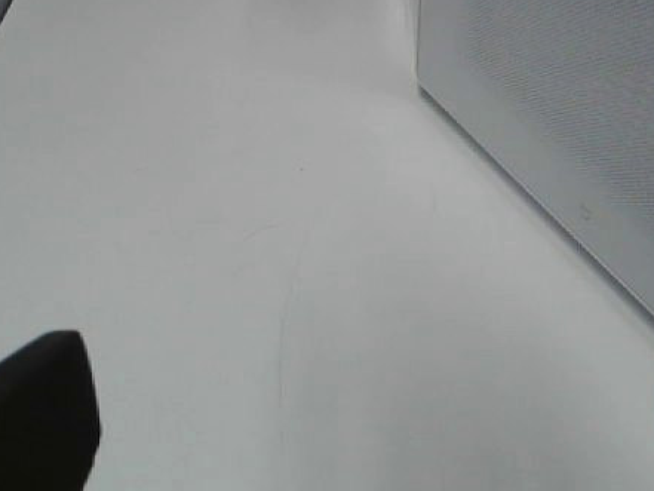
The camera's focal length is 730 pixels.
depth excess of pixel [71, 71] over pixel [18, 270]	12.2 cm
depth excess of pixel [432, 138] over pixel [328, 370]	10.9 cm
estimated 3D distance, pixel [328, 370] to pixel [432, 138]	19.6 cm
pixel [367, 328] distance to camera	42.5 cm
pixel [381, 153] distance from viewpoint	51.2 cm
Distance (pixel [367, 328], pixel [71, 71])	33.2 cm
pixel [547, 63] depth (from camera)	39.4 cm
